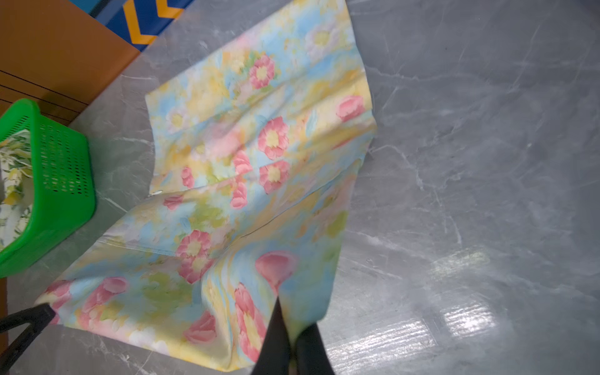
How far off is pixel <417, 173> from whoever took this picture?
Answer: 9.2 inches
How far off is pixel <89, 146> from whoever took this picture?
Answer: 18.5 inches
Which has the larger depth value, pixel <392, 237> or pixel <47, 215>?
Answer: Pixel <47, 215>
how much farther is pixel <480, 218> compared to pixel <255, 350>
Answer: 2.5 inches
